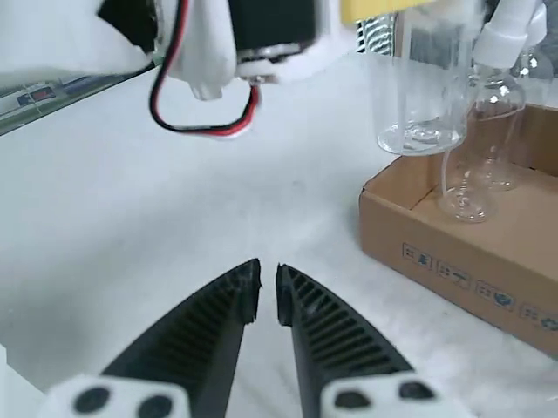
How far away does point (511, 261) sit from the point where this was shot? Reply in plain English.
19.1 cm or so.
How much distance lies between point (44, 64) and point (152, 215), point to point? Reply in plain English.
I'd say 28.0 cm.
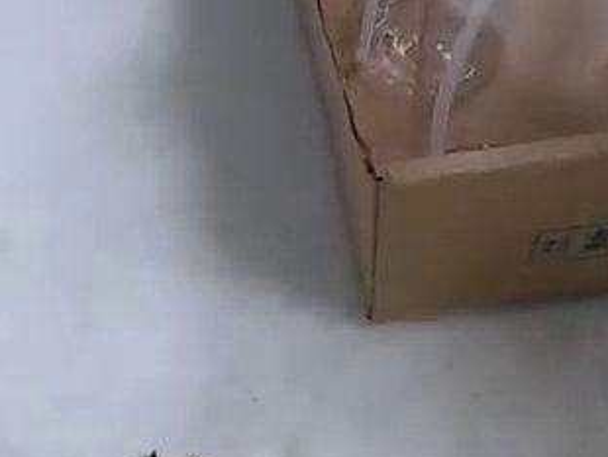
How far away does point (334, 142) sit from the point where this was shot? Reply in plain English.
22.1 cm or so.
How much distance lies between point (463, 448) and point (334, 142), point to point? Reply in plain English.
I'd say 8.1 cm.
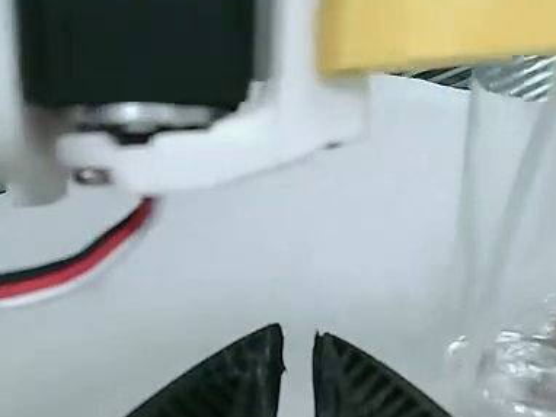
How far away does point (112, 108) sit from the point where this was shot? Reply in plain English.
6.5 cm or so.
How much distance lies between point (19, 135) and point (112, 108), point to point? Reply in plain English.
I'd say 1.0 cm.
